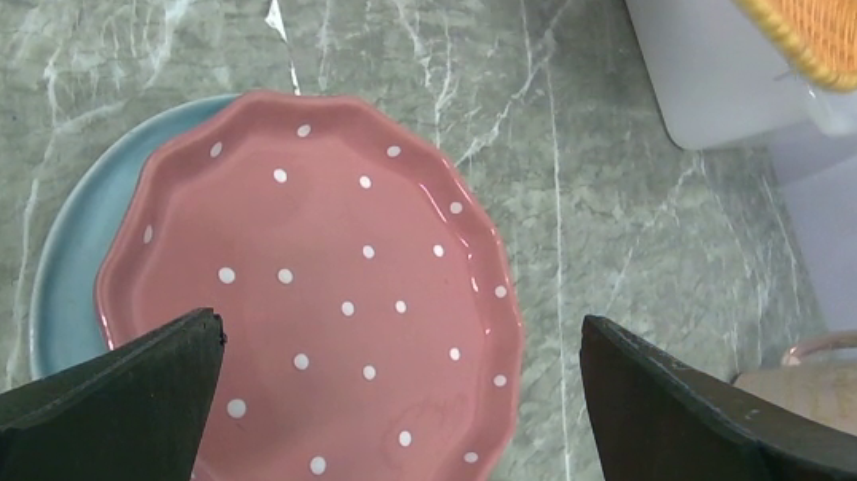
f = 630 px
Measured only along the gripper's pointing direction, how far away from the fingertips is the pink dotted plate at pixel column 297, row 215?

10.0 cm

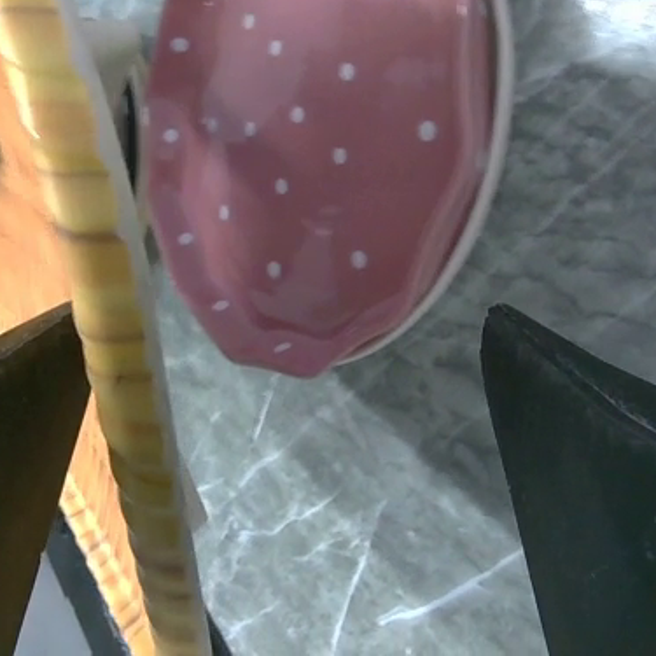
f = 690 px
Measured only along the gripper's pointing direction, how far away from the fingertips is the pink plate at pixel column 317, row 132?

11.1 cm

